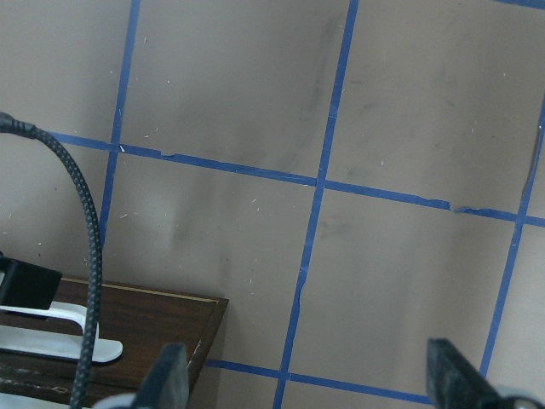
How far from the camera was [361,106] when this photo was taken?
1.478 feet

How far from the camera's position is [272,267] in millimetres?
470

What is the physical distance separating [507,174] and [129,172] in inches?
17.22

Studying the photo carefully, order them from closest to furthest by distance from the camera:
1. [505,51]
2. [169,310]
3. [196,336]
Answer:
[196,336], [169,310], [505,51]

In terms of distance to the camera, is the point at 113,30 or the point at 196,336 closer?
the point at 196,336

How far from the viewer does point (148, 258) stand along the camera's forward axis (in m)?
0.47

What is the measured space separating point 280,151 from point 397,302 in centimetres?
22.7

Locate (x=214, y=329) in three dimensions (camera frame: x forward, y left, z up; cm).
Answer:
(38.1, 5.7, -11.9)

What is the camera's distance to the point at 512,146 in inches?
17.79

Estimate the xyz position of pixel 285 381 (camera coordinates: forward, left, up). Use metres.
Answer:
(0.484, -0.015, -0.214)

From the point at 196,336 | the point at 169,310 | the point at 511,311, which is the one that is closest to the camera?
the point at 196,336

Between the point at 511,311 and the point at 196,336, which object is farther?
the point at 511,311

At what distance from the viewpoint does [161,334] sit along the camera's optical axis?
1.177 feet

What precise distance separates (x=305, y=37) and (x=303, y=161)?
0.14 metres

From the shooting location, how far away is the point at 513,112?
0.45 m

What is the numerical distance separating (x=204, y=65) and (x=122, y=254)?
0.792 ft

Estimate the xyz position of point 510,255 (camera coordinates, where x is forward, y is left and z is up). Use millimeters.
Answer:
(464, -279, -58)

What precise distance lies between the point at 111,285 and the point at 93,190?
114 mm

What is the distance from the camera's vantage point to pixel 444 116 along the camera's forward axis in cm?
45.0

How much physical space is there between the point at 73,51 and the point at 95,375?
355 millimetres

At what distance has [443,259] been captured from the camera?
0.47 m

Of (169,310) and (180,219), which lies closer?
(169,310)

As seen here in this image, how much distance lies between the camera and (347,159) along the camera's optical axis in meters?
0.46
